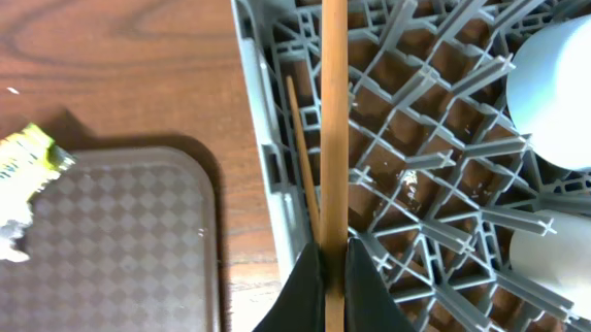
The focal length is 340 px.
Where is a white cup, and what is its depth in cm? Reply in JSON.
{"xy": [583, 81], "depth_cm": 20.9}
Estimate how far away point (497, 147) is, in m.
0.236
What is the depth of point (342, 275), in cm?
8.3
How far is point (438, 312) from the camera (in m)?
0.283
